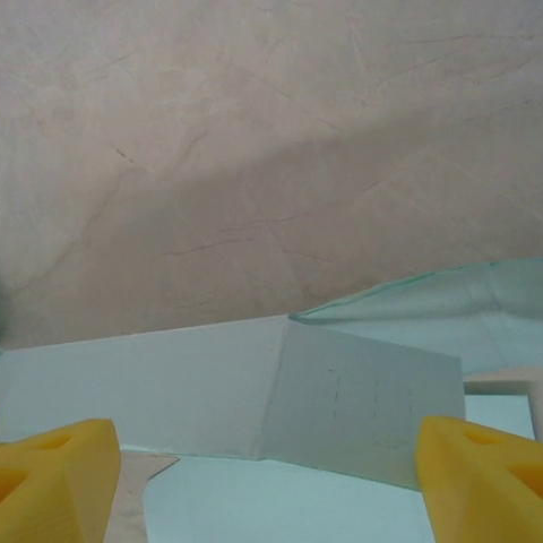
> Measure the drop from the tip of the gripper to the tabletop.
~12.1 centimetres
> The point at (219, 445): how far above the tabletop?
~11.0 centimetres
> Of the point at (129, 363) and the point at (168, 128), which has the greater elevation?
the point at (129, 363)
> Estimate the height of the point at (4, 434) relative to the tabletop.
~11.4 centimetres
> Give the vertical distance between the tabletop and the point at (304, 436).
~10.3 centimetres
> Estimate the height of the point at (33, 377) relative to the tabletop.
~9.9 centimetres
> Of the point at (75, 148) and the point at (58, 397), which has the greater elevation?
the point at (58, 397)
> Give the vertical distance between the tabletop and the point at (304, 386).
~9.5 centimetres
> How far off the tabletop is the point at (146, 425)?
~10.8 centimetres
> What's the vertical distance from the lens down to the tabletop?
~19.9 centimetres
